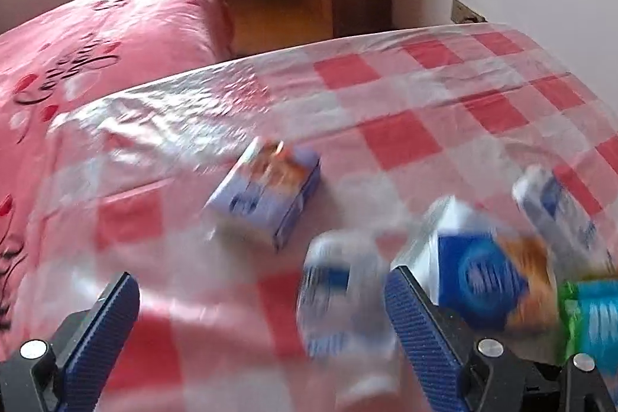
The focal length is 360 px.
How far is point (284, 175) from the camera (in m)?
0.243
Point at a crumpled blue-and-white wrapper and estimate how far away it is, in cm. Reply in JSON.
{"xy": [343, 301], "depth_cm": 17.9}
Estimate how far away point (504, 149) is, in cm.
25.9
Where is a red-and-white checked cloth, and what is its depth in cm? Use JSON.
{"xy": [385, 141], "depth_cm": 28.5}
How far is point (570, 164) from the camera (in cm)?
23.5
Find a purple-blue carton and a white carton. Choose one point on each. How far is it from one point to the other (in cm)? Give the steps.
Purple-blue carton: at (267, 200), depth ≈ 23.2 cm
White carton: at (556, 206), depth ≈ 16.8 cm
Gap in the image plane ≈ 17.8 cm
Depth gap = 23.2 − 16.8 = 6.4 cm
Total distance = √(gap in the image plane² + depth gap²) = √(17.8² + 6.4²) = 18.9 cm
